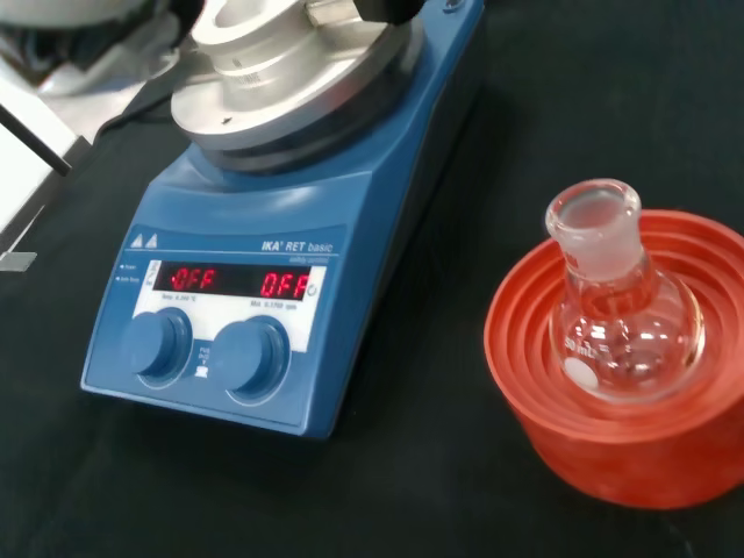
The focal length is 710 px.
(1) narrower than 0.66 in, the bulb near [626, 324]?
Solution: No.
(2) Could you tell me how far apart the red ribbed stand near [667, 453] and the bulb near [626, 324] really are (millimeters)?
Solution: 41 mm.
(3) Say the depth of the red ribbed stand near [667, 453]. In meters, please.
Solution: 0.214 m.
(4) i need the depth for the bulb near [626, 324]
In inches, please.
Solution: 8.9 in.
